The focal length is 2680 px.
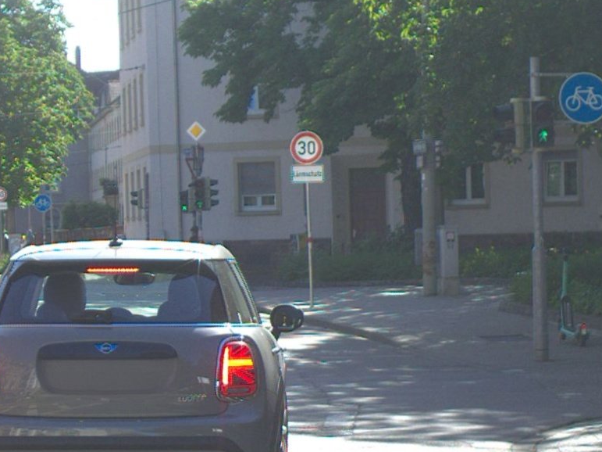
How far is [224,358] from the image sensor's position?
41.7ft

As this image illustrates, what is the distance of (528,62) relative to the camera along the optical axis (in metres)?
37.3

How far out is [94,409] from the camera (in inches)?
497

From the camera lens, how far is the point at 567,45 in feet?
120

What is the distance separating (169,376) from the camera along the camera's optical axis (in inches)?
499

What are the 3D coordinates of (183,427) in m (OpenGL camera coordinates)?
(-0.55, -0.94, -12.58)

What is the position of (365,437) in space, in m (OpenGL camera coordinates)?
(0.47, -1.54, -19.64)

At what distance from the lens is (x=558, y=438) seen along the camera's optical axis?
1972 cm

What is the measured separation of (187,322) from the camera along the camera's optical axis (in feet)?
42.0

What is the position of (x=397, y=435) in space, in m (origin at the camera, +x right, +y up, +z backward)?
(0.71, -1.54, -19.80)

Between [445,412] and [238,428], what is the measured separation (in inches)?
374

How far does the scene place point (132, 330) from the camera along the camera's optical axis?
12699 mm

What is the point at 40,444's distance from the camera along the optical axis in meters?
12.6
